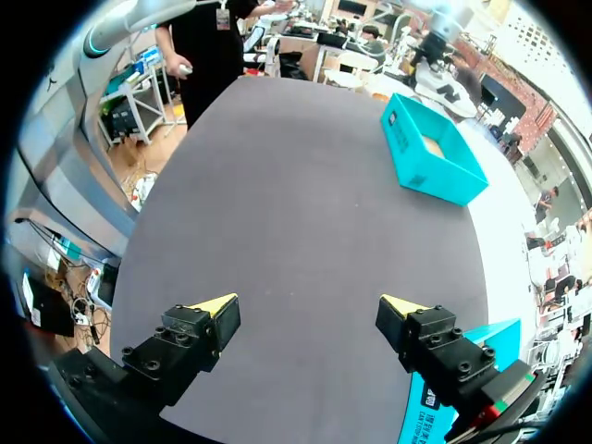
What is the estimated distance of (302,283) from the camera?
336 millimetres

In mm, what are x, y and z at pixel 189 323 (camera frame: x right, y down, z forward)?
(-50, 40, 62)

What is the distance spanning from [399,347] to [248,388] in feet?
0.992

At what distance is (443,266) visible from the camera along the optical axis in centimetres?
40.3

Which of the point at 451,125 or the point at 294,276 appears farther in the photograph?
the point at 451,125

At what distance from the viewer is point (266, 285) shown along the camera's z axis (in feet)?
1.061

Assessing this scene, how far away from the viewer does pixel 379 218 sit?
1.407 ft

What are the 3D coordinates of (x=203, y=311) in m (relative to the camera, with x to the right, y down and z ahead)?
(-0.050, 0.040, 0.076)

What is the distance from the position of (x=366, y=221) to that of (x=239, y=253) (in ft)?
0.903

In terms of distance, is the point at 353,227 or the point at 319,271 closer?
the point at 319,271

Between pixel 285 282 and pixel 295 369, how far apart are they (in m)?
0.158

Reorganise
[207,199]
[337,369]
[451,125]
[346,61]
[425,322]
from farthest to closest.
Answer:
1. [346,61]
2. [451,125]
3. [207,199]
4. [337,369]
5. [425,322]

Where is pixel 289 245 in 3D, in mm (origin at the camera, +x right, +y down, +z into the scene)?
(-37, 34, 364)

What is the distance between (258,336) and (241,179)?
0.324 m

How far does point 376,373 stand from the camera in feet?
0.900

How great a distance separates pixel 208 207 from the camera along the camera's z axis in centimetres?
36.9

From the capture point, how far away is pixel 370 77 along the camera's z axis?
195.7 cm

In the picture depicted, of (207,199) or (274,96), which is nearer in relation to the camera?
(207,199)

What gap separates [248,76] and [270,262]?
0.898 m

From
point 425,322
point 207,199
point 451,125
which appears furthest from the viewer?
point 451,125

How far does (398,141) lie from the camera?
20.10 inches

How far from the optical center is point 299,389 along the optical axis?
246 mm

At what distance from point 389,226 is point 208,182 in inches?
16.91
